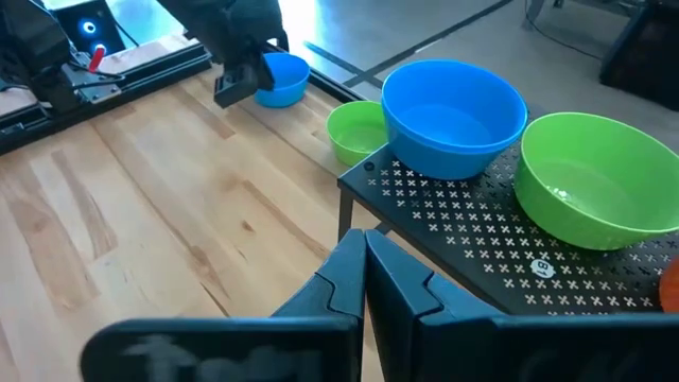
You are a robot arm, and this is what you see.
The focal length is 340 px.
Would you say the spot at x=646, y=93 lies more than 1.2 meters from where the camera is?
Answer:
yep
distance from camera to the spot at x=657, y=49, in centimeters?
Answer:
190.9 centimeters
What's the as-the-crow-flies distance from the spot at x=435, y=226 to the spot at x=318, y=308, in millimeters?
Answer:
222 millimeters
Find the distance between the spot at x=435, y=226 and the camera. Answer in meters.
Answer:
0.268 meters
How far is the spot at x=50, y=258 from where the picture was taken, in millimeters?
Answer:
412 millimeters
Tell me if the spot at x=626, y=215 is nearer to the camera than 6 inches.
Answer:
nope
